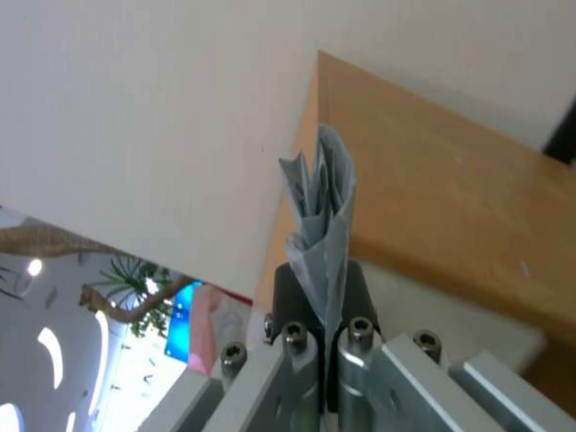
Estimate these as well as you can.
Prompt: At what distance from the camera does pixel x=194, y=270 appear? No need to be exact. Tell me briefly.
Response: Estimated at 69cm.

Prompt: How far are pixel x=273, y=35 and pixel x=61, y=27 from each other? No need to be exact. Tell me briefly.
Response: About 33cm, straight-line.

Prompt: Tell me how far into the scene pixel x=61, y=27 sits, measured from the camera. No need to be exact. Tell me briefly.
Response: Estimated at 50cm.

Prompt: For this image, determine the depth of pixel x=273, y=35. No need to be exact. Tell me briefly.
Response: Depth: 49cm.

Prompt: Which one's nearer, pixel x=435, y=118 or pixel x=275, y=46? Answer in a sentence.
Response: That's pixel x=435, y=118.

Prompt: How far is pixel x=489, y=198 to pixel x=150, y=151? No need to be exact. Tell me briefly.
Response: Around 53cm.

